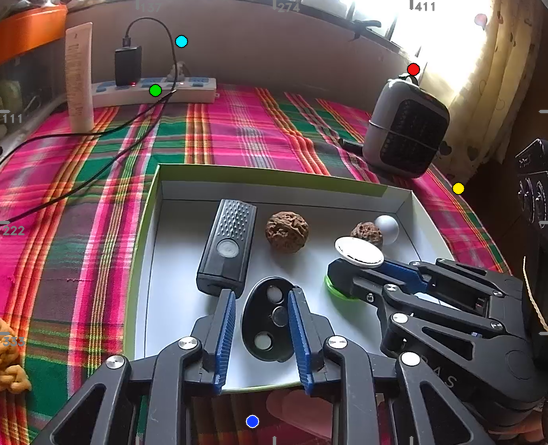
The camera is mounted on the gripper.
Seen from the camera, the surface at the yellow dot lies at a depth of 75.8 cm.
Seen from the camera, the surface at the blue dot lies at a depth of 9.6 cm.
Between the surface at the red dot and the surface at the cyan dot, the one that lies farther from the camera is the surface at the red dot.
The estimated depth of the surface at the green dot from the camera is 30.0 cm.
